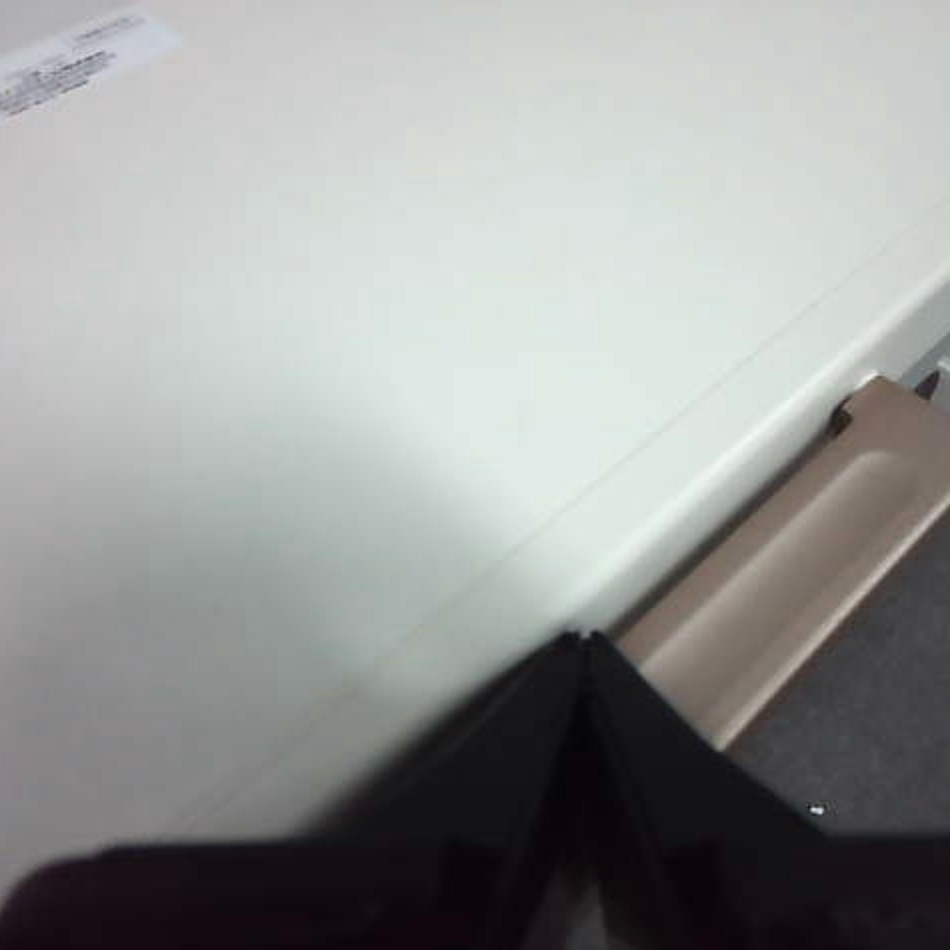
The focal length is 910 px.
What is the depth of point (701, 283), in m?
0.17
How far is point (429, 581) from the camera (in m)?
0.13
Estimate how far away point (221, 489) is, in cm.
14.4
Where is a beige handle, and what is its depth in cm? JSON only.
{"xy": [807, 551], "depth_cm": 15.0}
